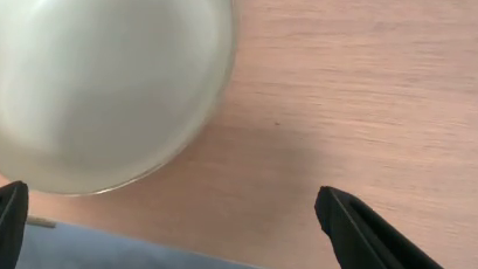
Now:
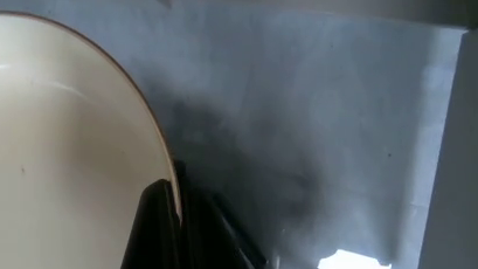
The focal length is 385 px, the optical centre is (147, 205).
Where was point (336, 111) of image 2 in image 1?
out of view
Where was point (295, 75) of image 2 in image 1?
out of view
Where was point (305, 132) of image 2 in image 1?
out of view
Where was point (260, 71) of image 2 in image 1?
out of view
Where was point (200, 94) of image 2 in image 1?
out of view
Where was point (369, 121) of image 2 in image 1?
out of view
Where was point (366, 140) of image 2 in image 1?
out of view
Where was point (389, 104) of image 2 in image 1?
out of view
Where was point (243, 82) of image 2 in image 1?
out of view
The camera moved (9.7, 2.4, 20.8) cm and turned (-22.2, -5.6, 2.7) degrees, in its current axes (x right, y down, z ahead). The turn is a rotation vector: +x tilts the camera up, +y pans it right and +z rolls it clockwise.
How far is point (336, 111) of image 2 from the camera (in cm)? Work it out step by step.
Match in image 1: out of view, so can't triangulate
Depth by eye ≈ 63.9 cm
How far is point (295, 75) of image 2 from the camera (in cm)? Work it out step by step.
Match in image 1: out of view, so can't triangulate
Depth by eye ≈ 64.4 cm
